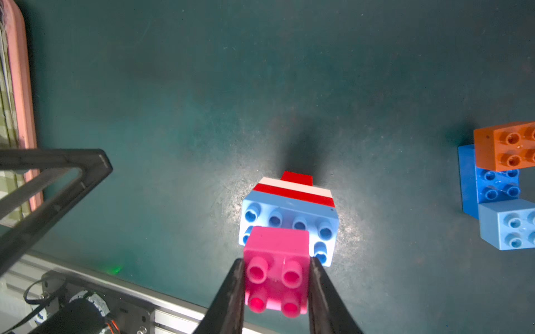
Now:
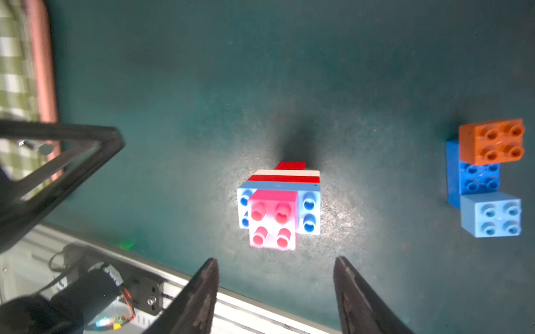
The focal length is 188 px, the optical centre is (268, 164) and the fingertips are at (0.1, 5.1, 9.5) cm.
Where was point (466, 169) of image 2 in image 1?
[483, 175]
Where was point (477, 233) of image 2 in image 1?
[501, 245]
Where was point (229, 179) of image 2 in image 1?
[226, 194]
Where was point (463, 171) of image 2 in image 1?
[479, 178]
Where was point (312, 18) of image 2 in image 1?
[311, 20]
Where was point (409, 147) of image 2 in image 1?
[419, 153]
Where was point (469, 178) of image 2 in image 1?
[486, 185]
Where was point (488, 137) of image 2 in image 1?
[509, 141]
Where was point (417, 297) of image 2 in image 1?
[434, 315]
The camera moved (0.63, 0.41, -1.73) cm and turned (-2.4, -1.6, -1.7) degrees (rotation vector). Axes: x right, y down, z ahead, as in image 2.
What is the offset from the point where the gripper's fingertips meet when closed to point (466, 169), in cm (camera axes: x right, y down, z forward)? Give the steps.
Same point in image 1: (483, 175)
Lens distortion: small
Without the rotation = (483, 175) rotated by (2.4, 1.6, 1.7) degrees = (495, 174)
Shift in x = 495 - 466 = 29 px
Pixels from centre = 495 - 268 = 227 px
Depth = (focal length · move right - pixels from centre · move ahead) / shift = (188 · 0.63 - 227 · (-1.73)) / 29 = (118.44 - (-392.71)) / 29 = 511.15 / 29 = 17.6 cm
Right of the camera = (x - centre x) · depth / focal length = (466 - 268) · 17.6 / 188 = 18.5 cm
Down from the camera = (y - centre y) · depth / focal length = (169 - 164) · 17.6 / 188 = 0.5 cm
Offset = (right, down, depth) - fingertips = (18.5, 0.5, 17.6) - (0.1, 5.1, 9.5) = (18.4, -4.6, 8.1) cm
If I closed now, would that point be between the fingertips? no
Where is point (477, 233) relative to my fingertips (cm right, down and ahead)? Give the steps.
Same point in image 1: (501, 245)
Lens distortion: small
Without the rotation = (501, 245) rotated by (2.4, 1.6, 1.7) degrees = (508, 246)
Shift in x = 508 - 477 = 31 px
Pixels from centre = 508 - 268 = 240 px
Depth = (focal length · move right - pixels from centre · move ahead) / shift = (188 · 0.63 - 240 · (-1.73)) / 31 = (118.44 - (-415.2)) / 31 = 533.64 / 31 = 17.2 cm
Right of the camera ≈ 19.2 cm
Down from the camera ≈ 5.9 cm
Offset = (right, down, depth) - fingertips = (19.2, 5.9, 17.2) - (0.1, 5.1, 9.5) = (19.1, 0.8, 7.7) cm
If I closed now, would that point be between the fingertips? no
